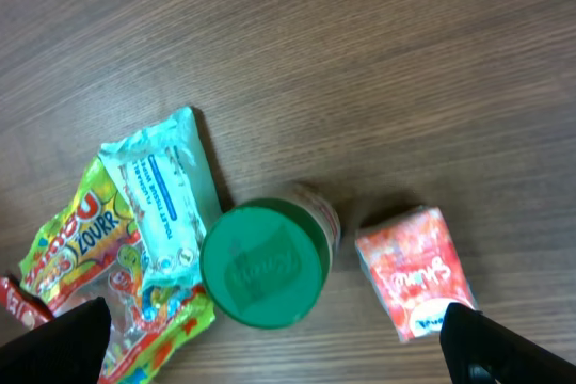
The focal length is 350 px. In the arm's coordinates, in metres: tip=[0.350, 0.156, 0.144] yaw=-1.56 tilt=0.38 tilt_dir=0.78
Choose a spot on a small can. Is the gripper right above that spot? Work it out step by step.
Small can: pixel (270, 245)
Going straight down, the gripper lands at: (319, 236)
Error right in the image ≈ -0.023 m
Error up in the image ≈ -0.005 m
Image right, in the arm's axes = (cos(yaw), sin(yaw)) = (cos(-1.56), sin(-1.56)) = (0.011, -1.000)
Image up, in the arm's axes = (-sin(yaw), cos(yaw)) = (1.000, 0.011)
Move = error right · image right + error up · image up = -0.023 · (0.011, -1.000) + (-0.005) · (1.000, 0.011) = (-0.005, 0.023) m
Target = tip + move = (0.350, 0.156) + (-0.005, 0.023) = (0.345, 0.179) m
Distance to move = √((-0.005)² + 0.023²) = 0.024 m
Lined up (within 0.02 m)? 0.024 ≥ 0.02, so no
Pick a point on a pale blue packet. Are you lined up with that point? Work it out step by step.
Pale blue packet: pixel (154, 161)
Going straight down, the gripper lands at: (319, 236)
Error right in the image ≈ -0.124 m
Error up in the image ≈ 0.030 m
Image right, in the arm's axes = (cos(yaw), sin(yaw)) = (cos(-1.56), sin(-1.56)) = (0.011, -1.000)
Image up, in the arm's axes = (-sin(yaw), cos(yaw)) = (1.000, 0.011)
Move = error right · image right + error up · image up = -0.124 · (0.011, -1.000) + 0.030 · (1.000, 0.011) = (0.029, 0.124) m
Target = tip + move = (0.350, 0.156) + (0.029, 0.124) = (0.379, 0.280) m
Distance to move = √(0.029² + 0.124²) = 0.127 m
Lined up (within 0.02 m)? 0.127 ≥ 0.02, so no
